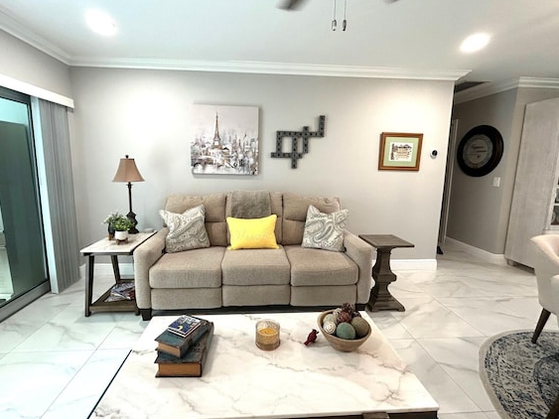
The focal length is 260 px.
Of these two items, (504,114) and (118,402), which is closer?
(118,402)

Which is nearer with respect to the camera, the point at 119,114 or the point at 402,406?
the point at 402,406

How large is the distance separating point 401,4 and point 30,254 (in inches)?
150

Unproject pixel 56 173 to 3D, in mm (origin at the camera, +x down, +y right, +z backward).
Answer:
(-371, -2256, -2504)

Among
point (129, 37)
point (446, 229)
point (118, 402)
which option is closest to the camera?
point (118, 402)

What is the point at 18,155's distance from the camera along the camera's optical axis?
2275 millimetres

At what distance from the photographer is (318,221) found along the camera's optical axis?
274 cm

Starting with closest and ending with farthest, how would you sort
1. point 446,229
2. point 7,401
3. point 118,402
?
point 118,402 < point 7,401 < point 446,229

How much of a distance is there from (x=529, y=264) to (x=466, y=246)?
920mm

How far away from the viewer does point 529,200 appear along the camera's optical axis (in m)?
3.56

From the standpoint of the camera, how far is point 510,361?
1.98 m

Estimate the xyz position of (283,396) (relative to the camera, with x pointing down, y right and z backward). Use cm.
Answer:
(74, 1, -109)

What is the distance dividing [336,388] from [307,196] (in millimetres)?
2281

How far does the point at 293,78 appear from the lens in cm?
300

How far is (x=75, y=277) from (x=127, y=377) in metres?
2.37

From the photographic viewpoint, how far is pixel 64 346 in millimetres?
1885

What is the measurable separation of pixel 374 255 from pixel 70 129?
393 cm

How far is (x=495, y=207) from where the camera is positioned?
3.88 m

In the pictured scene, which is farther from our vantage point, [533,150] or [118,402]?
[533,150]

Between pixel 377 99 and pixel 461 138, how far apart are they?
2221mm

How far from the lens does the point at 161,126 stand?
2.91 meters

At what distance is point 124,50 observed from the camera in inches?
97.7

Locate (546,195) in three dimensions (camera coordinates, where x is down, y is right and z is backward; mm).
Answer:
(-191, 3240, -3396)
